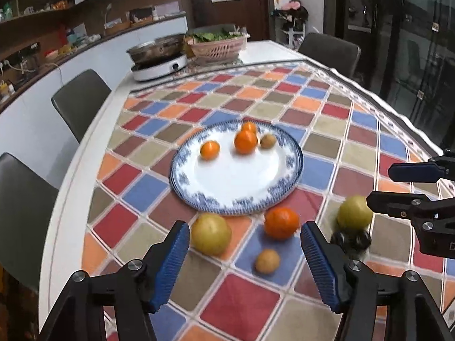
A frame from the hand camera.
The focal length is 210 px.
sensor-to-metal pan located at (155, 50) distance = 644 mm
the yellow fruit located at (211, 234) width estimate = 47 mm
viewer distance to the small brown fruit located at (267, 260) = 209 mm
depth at the blue-and-white plate located at (237, 178) = 320 mm
